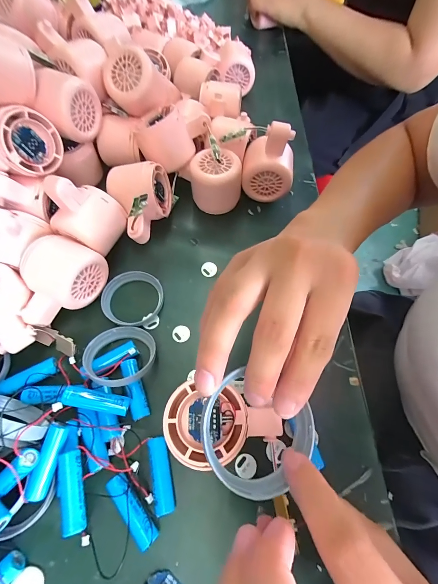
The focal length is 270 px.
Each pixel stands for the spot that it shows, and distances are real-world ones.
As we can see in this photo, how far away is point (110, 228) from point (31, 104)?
0.138 m

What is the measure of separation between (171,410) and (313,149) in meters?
0.647

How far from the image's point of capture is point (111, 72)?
300 millimetres

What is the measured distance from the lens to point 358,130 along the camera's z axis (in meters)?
0.585

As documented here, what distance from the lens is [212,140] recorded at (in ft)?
0.938

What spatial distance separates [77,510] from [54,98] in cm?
35.1

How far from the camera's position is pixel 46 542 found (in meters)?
0.191

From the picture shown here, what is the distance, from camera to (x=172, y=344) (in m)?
0.261

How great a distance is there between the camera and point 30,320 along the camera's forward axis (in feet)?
0.797

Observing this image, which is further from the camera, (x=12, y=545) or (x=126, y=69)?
(x=126, y=69)

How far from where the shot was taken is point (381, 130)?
583mm

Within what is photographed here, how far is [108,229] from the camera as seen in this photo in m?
0.269

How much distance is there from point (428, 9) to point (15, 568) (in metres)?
0.807

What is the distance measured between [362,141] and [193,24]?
0.408 metres

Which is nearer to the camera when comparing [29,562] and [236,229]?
[29,562]

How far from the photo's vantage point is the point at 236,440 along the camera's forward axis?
7.03 inches

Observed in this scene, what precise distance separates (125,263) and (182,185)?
0.404 ft

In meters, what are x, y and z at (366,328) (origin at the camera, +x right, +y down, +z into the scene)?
(0.179, 0.045, 0.334)

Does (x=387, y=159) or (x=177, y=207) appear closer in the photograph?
(x=387, y=159)

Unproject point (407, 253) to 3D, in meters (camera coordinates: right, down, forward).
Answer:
(0.765, -0.155, 1.113)

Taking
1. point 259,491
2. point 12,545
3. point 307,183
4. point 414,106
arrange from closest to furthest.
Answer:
point 259,491 → point 12,545 → point 307,183 → point 414,106

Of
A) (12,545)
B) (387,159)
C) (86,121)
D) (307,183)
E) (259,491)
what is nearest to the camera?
(259,491)

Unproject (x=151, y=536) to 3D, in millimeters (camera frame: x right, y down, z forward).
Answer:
(-45, 165, 186)
